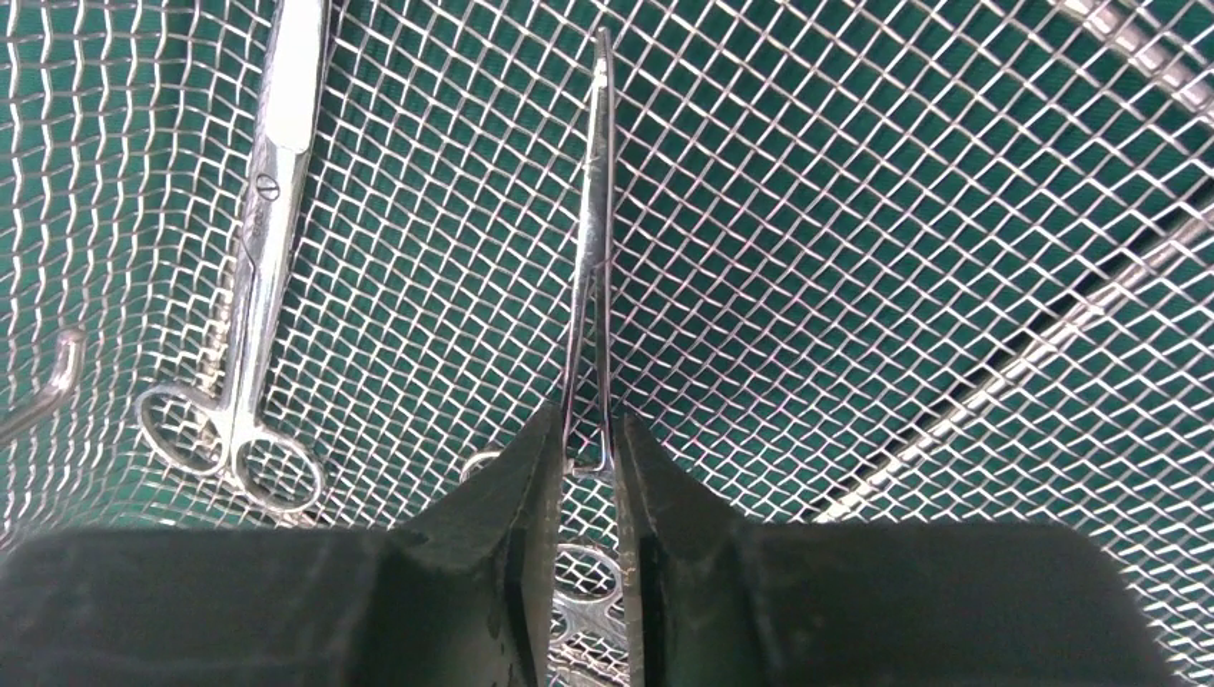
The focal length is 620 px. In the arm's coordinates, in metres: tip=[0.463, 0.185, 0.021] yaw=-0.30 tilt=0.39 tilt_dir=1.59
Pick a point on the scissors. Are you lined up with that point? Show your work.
Scissors: pixel (292, 75)
Spot straight below the gripper: (588, 420)
Error right in the image ≈ -0.054 m
Error up in the image ≈ 0.077 m
Image right, in the arm's axes = (cos(yaw), sin(yaw)) = (cos(-0.30), sin(-0.30)) = (0.955, -0.296)
Image up, in the arm's axes = (-sin(yaw), cos(yaw)) = (0.296, 0.955)
Move = error right × image right + error up × image up = -0.054 × (0.955, -0.296) + 0.077 × (0.296, 0.955) = (-0.029, 0.090) m
Target = tip + move = (0.463, 0.185) + (-0.029, 0.090) = (0.434, 0.275) m
Length of the move = √((-0.029)² + 0.090²) = 0.095 m
Lined up (within 0.02 m)? 0.095 ≥ 0.02, so no
